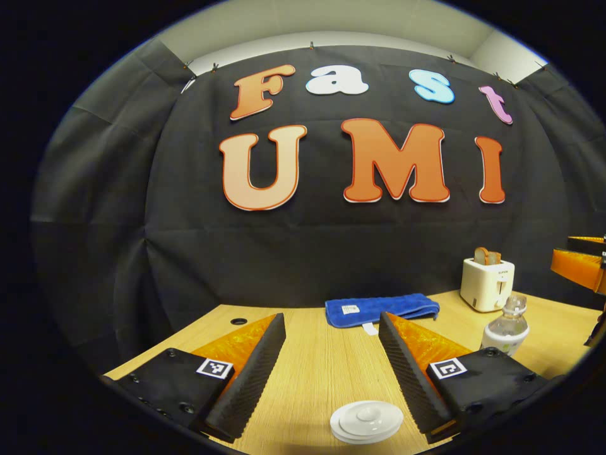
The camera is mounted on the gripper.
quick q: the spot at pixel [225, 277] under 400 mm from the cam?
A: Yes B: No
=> B
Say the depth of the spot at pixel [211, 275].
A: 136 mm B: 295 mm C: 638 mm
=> C
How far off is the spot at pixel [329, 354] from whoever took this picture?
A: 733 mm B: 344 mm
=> B
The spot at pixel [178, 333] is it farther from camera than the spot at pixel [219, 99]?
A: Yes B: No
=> B
